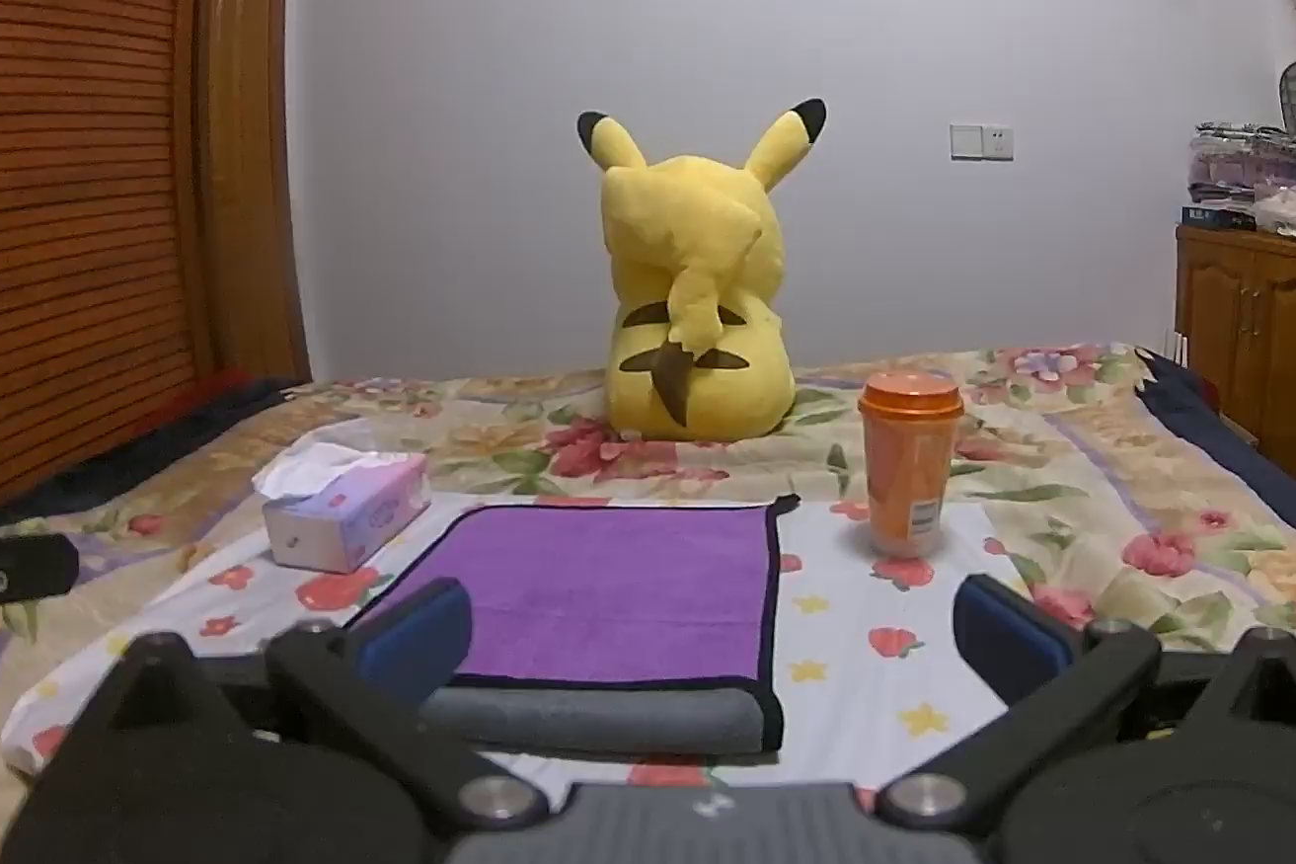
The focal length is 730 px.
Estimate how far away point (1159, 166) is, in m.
1.67
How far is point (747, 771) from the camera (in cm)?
34.0
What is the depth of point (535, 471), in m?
0.84
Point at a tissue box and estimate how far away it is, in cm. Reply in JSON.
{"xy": [337, 527], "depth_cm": 53.4}
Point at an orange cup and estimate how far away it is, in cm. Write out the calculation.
Pixel: (912, 416)
Edges: (911, 372), (911, 556)
Apparent size = 556 - 372 = 184 px
Actual size: about 14.5 cm
Distance = focal length * actual size / apparent size = 730 * 14.5 / 184 = 57.5 cm
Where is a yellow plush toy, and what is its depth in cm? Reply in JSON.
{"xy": [699, 366], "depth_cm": 86.8}
